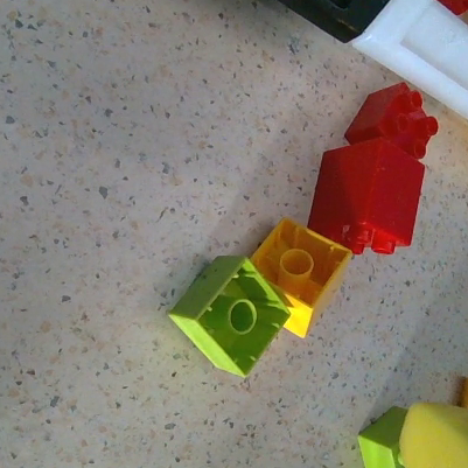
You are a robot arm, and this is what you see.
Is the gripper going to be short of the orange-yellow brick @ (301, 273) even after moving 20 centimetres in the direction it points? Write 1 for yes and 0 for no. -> 0
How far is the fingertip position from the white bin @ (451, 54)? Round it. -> 20 centimetres.
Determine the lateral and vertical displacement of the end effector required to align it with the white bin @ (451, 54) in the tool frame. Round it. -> Right 12 centimetres; up 6 centimetres.
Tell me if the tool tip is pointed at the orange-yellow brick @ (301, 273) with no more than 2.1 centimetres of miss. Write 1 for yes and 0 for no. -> 0
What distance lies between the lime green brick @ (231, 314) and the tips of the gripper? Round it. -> 8 centimetres.
